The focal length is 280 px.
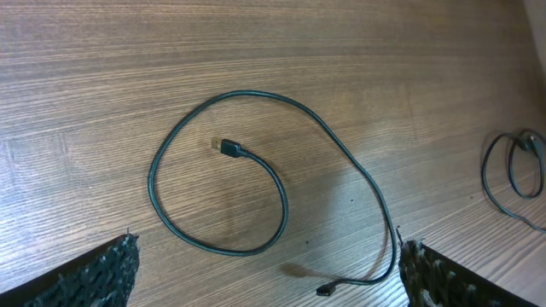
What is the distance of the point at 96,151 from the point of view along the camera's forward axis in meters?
0.246

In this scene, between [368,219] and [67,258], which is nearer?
[67,258]

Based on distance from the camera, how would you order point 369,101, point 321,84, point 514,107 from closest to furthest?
point 321,84
point 369,101
point 514,107

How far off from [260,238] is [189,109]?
0.512 ft

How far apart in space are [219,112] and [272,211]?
0.123 meters

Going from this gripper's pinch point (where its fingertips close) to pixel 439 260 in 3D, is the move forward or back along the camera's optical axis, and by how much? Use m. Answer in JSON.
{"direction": "back", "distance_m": 0.019}

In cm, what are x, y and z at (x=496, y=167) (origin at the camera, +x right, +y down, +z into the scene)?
(41.5, 2.5, 50.8)

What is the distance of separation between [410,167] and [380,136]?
0.072 meters

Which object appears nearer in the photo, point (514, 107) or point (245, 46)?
point (245, 46)

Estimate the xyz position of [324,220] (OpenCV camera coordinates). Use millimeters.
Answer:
(62, 81, 337)

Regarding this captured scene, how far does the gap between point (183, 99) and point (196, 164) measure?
68 millimetres

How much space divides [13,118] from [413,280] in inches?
11.83

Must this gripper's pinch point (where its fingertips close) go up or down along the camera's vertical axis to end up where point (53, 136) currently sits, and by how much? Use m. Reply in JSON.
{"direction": "up", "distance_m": 0.049}

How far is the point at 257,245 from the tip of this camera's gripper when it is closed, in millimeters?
213

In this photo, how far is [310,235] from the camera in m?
0.327

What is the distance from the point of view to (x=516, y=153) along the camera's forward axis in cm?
54.2

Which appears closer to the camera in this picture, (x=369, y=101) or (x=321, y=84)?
(x=321, y=84)

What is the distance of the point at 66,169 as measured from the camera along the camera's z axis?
23.5cm

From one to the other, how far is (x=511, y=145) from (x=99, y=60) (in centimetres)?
69.6

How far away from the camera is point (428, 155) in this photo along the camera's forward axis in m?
0.432

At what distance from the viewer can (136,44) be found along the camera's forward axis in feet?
0.890

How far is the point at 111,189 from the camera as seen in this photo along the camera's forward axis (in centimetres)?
24.7

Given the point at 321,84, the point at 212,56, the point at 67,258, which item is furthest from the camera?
the point at 321,84

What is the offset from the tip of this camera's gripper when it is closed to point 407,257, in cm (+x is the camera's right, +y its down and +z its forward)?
(4.6, 0.1, -0.3)

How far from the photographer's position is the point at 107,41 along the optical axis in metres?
0.261

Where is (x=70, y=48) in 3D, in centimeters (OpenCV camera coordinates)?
(-18.4, -9.6, 24.7)

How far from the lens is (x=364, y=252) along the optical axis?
357mm
